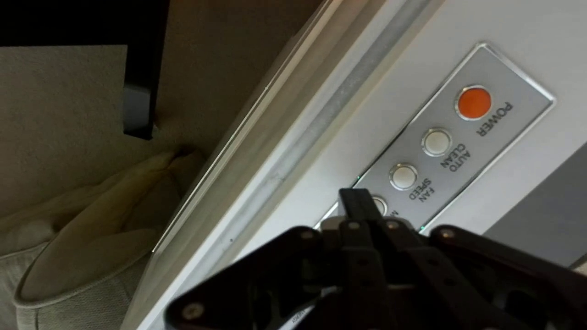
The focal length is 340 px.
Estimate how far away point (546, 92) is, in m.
0.165
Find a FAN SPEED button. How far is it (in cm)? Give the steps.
Pixel: (403, 176)
Edge pixels: (389, 176), (417, 176)
Size in the image = 417 − 389 = 28 px
Physical size ≈ 1.5 cm
Distance from the camera = focal length × physical size / size in the image = 340 × 1.5 / 28 = 18.2 cm
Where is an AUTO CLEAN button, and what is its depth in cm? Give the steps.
Pixel: (437, 141)
Edge pixels: (421, 144), (451, 140)
Size in the image = √((451 − 421)² + (144 − 140)²) = 30 px
Physical size ≈ 1.6 cm
Distance from the camera = focal length × physical size / size in the image = 340 × 1.6 / 30 = 18.1 cm
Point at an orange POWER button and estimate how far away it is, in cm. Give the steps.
Pixel: (474, 103)
Edge pixels: (455, 103), (491, 103)
Size in the image = 491 − 455 = 36 px
Physical size ≈ 1.7 cm
Distance from the camera = focal length × physical size / size in the image = 340 × 1.7 / 36 = 16.1 cm
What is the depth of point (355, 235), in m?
0.121
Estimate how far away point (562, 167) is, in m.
0.221
